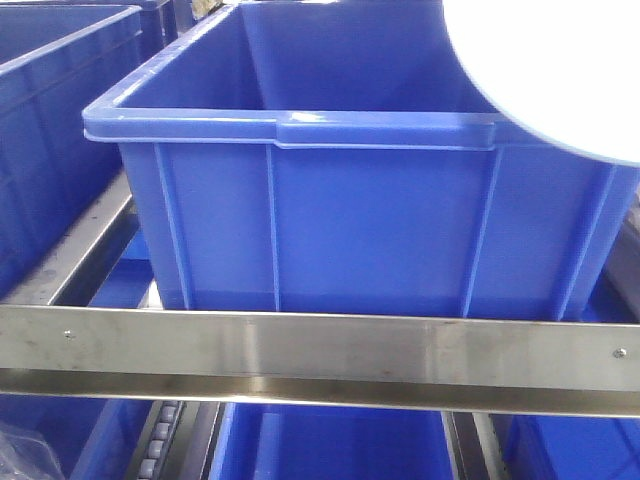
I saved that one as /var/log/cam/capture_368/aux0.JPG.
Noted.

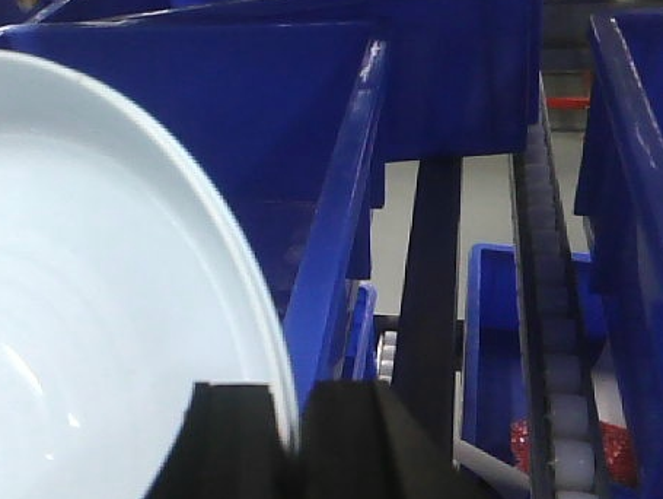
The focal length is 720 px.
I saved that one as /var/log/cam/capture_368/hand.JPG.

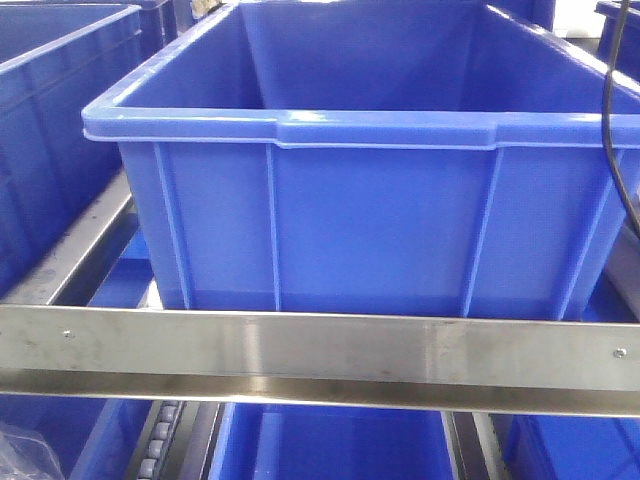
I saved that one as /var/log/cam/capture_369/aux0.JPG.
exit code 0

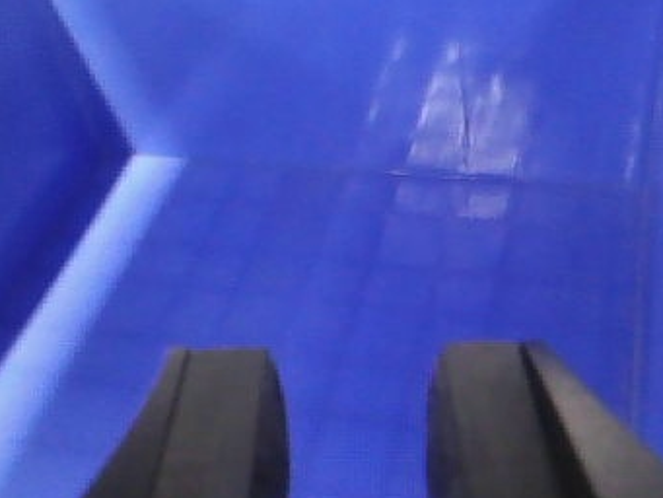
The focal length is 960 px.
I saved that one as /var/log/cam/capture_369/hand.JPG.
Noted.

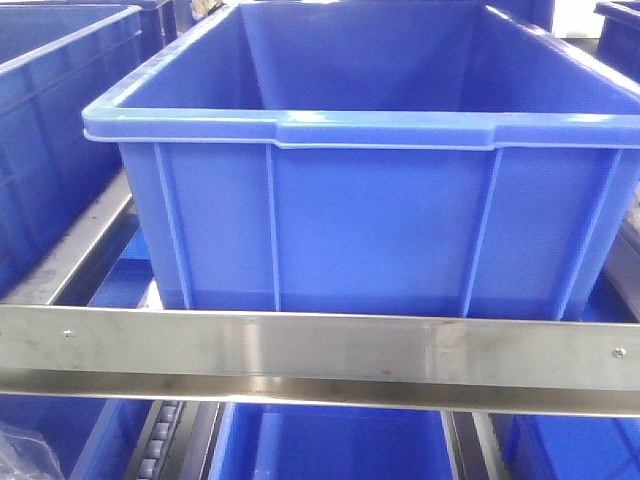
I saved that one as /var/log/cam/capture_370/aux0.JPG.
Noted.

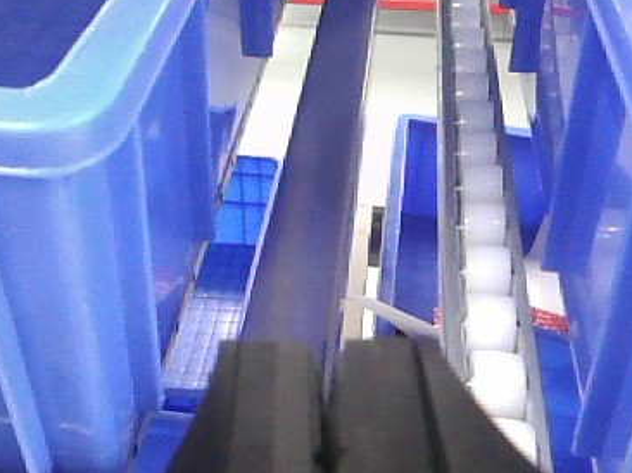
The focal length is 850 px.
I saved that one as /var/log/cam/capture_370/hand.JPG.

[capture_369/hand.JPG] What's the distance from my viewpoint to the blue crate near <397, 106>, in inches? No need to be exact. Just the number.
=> 19
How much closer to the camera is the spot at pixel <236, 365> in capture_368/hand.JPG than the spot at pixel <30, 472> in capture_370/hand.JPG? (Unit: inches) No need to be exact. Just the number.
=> 6
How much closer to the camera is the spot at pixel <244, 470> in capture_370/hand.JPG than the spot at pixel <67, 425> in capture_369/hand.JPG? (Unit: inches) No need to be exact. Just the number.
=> 14
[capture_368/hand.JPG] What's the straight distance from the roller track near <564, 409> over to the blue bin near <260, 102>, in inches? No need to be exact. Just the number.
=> 14
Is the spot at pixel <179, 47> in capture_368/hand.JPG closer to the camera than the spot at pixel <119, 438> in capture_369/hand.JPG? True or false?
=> false
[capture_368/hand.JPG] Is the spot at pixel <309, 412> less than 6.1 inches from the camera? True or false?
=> true
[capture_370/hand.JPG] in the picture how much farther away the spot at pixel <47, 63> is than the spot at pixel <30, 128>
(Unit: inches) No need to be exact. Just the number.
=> 14
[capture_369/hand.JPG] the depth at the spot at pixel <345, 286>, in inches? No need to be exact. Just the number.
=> 19
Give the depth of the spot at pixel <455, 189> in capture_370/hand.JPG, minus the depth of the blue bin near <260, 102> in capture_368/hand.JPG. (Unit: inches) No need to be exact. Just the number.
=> -6
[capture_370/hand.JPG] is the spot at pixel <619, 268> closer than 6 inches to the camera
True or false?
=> false
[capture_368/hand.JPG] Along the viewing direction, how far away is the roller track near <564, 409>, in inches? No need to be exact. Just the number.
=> 19
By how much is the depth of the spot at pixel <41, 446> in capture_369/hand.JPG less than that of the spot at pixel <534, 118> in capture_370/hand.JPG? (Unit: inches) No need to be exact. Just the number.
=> 4
